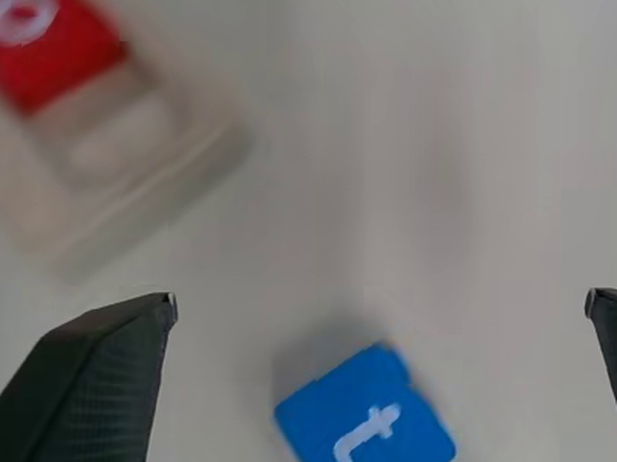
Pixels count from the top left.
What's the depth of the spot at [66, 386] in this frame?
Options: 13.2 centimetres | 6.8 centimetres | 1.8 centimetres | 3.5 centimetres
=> 6.8 centimetres
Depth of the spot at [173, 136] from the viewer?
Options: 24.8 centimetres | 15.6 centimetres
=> 15.6 centimetres
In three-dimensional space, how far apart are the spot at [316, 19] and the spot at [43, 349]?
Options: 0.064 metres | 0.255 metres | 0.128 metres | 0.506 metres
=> 0.128 metres
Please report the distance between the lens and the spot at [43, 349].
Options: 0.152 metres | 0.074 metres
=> 0.074 metres
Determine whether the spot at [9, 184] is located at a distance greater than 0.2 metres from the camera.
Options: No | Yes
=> No
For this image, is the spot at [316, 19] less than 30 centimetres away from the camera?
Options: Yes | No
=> Yes
